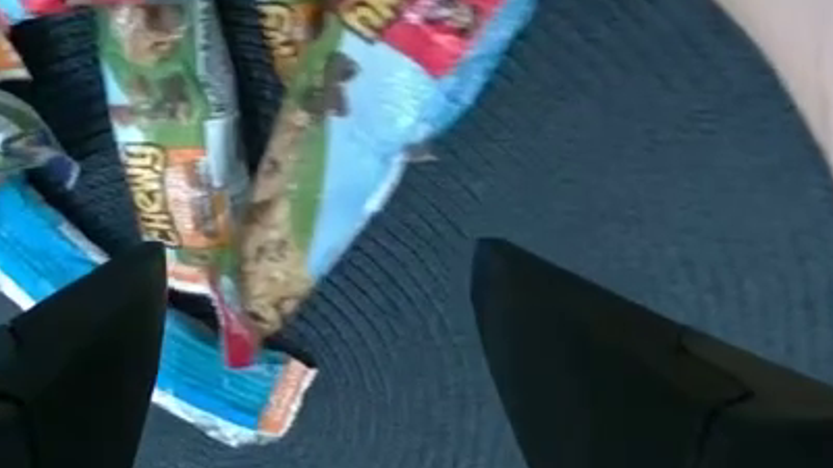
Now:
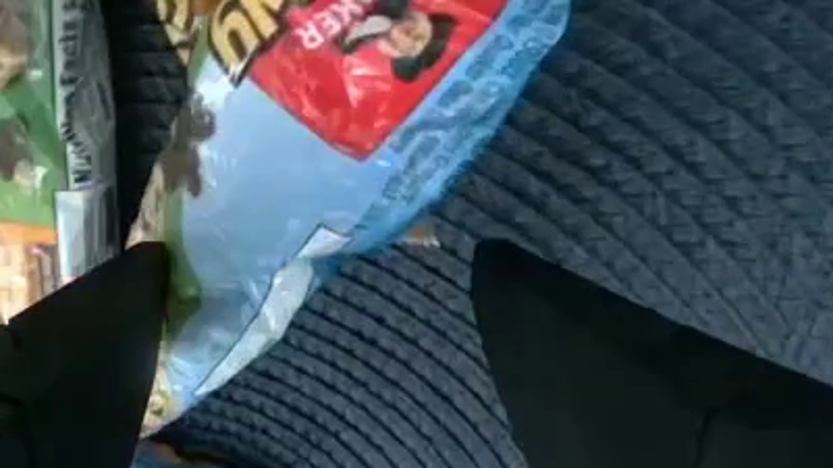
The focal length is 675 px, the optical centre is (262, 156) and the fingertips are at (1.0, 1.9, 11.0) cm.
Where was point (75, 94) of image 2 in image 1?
[208, 57]
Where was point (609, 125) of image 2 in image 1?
[514, 73]
